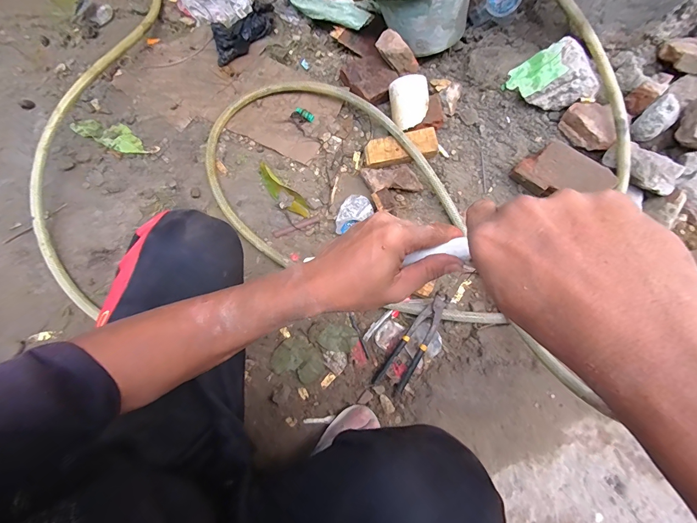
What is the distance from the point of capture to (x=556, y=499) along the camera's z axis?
600mm

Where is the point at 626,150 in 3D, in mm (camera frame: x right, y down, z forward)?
(540, -218, 677)

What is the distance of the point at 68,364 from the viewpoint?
26.8 cm

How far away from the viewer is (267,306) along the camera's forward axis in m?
0.302

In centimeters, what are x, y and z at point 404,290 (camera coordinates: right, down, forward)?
(4.9, 2.5, 30.5)

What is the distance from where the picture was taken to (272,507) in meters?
0.317

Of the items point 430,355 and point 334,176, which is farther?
point 334,176

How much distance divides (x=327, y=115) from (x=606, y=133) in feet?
1.954

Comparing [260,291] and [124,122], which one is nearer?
[260,291]

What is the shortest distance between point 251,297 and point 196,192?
539mm

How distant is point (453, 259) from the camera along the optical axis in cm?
30.8

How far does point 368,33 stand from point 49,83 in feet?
2.571

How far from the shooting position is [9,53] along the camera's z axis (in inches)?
32.52

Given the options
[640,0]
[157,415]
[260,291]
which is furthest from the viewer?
[640,0]

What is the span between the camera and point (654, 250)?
16.4 cm

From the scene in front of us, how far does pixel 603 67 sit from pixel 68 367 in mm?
976

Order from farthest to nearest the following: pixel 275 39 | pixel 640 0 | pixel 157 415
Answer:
pixel 275 39, pixel 640 0, pixel 157 415

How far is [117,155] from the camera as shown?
29.67 inches

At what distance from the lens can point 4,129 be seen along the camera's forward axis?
74.6cm

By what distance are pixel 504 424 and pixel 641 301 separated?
569mm

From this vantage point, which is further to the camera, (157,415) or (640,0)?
(640,0)

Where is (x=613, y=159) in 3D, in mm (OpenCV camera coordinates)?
(546, -212, 717)

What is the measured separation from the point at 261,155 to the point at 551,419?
786mm
